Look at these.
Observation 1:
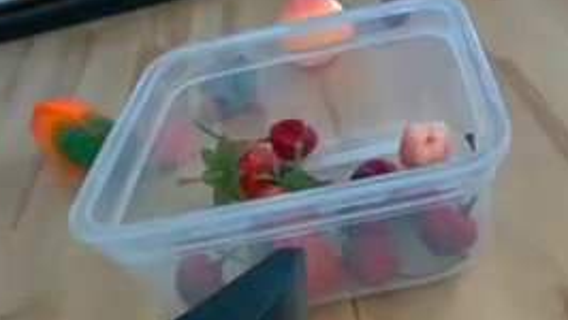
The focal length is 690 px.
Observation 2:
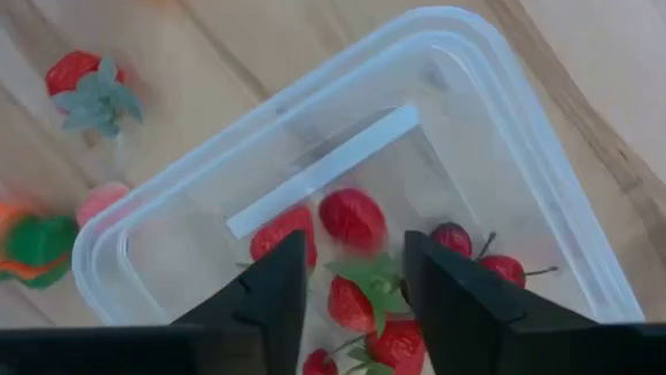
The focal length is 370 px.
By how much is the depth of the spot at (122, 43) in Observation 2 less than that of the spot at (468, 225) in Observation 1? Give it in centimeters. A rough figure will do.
6 cm.
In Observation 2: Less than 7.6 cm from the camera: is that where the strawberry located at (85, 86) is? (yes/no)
No.
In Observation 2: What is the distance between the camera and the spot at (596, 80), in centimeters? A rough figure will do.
18 cm.
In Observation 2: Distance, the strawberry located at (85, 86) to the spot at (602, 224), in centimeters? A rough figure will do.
27 cm.
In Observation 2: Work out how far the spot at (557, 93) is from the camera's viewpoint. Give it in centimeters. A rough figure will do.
19 cm.
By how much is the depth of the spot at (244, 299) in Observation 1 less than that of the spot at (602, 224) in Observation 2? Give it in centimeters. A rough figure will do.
11 cm.
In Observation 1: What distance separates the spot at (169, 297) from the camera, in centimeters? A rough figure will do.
29 cm.
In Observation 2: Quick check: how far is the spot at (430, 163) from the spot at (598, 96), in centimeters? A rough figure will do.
9 cm.
